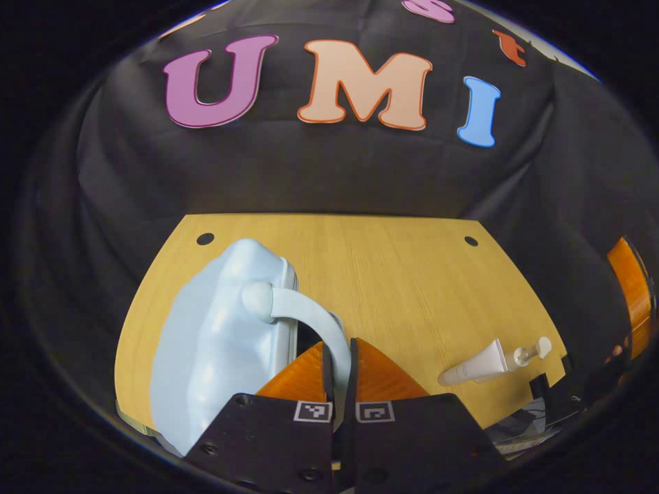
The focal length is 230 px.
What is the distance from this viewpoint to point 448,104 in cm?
42.2

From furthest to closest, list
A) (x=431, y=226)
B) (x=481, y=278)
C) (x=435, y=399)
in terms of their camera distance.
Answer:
1. (x=431, y=226)
2. (x=481, y=278)
3. (x=435, y=399)

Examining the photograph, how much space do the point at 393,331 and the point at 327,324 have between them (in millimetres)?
327

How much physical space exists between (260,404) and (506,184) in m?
0.945

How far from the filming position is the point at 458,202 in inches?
27.14

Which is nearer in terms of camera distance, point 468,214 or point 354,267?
point 354,267

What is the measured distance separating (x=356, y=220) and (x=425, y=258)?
24.8cm

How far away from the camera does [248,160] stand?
20.69 inches

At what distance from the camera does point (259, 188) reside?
1.970ft

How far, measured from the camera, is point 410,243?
0.608 m

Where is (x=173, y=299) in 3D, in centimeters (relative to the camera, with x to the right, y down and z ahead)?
(-36.9, 13.6, 41.2)

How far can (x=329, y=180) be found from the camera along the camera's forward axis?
0.600 meters

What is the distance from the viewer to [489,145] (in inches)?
20.26

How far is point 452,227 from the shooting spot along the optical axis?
68.7 cm

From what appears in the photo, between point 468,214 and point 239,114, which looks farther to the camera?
point 468,214

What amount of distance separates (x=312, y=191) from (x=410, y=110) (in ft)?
1.254

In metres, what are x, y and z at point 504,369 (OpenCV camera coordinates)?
(0.219, 0.179, 0.173)

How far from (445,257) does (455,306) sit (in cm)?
18.7

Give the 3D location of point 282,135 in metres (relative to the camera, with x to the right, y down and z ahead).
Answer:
(-0.122, -0.316, 0.481)

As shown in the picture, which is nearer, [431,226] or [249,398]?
[249,398]

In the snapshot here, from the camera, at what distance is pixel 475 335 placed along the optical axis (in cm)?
37.5

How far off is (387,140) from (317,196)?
0.273m

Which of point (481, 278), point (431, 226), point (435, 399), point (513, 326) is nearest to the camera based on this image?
point (435, 399)
